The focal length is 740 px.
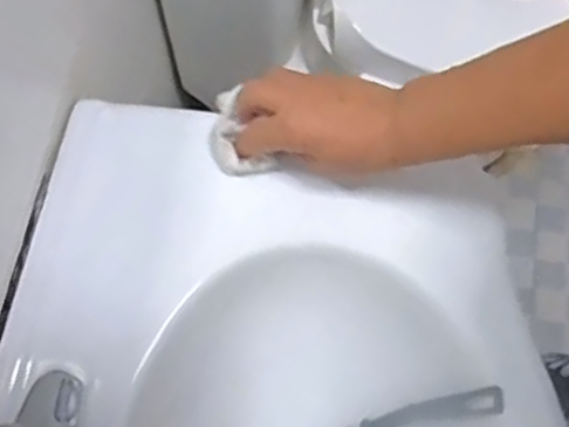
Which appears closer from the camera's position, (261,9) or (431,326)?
(431,326)

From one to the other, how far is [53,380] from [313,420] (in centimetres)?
20.4

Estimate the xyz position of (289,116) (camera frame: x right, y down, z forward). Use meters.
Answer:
(0.004, -0.069, 0.514)

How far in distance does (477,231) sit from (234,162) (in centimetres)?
19.0

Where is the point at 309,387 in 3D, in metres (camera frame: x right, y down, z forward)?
(0.019, 0.136, 0.592)

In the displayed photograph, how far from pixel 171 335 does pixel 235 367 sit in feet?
0.190

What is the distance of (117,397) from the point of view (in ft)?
1.979

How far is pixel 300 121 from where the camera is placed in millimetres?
509

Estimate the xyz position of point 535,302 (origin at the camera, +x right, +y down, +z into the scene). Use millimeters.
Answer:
(431, 150, 1306)

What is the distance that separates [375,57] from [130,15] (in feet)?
0.947

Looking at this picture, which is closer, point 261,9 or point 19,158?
point 19,158

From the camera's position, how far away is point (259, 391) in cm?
60.1

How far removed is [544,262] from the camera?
1284mm

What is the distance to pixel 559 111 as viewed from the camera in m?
0.407

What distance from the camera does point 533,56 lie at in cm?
41.1

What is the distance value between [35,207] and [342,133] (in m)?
0.252

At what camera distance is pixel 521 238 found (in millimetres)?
1271

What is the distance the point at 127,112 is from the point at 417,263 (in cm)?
26.4

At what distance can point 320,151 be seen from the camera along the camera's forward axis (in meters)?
0.514

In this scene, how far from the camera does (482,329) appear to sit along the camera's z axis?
536 millimetres
